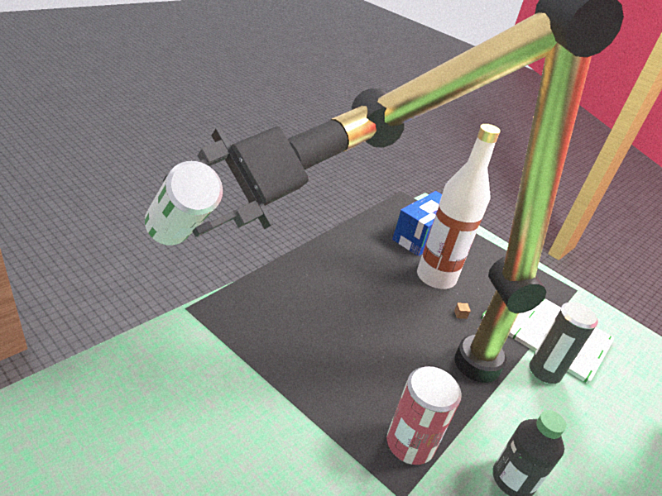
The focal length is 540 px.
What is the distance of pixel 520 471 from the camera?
0.660m

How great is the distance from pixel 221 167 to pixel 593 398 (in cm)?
236.0

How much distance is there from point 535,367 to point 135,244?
185.0 centimetres

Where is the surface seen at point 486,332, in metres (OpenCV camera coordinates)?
(0.226, 0.123, 0.789)

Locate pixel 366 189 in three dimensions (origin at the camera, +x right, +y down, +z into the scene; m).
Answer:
(0.194, -0.315, 2.935)

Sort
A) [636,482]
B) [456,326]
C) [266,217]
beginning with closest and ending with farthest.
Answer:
1. [266,217]
2. [636,482]
3. [456,326]

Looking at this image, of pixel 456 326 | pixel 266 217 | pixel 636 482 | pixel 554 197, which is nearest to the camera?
pixel 266 217

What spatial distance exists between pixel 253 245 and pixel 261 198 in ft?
5.995

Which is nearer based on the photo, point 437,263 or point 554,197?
point 554,197

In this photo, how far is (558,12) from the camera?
50.5cm

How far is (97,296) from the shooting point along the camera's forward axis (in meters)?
2.023

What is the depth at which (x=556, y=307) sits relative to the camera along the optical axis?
0.986 m

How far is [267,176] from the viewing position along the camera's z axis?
1.956 ft

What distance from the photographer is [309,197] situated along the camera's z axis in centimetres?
278.2

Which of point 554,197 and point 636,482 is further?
point 636,482

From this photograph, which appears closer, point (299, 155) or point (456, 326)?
point (299, 155)

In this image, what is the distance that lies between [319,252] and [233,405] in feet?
1.211

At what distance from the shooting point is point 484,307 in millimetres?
967

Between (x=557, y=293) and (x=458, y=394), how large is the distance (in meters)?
0.484

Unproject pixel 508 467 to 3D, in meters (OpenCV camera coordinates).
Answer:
(0.220, 0.272, 0.674)

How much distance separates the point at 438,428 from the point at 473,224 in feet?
1.241

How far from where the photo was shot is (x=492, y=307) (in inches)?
30.29

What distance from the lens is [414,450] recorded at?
67.8 centimetres
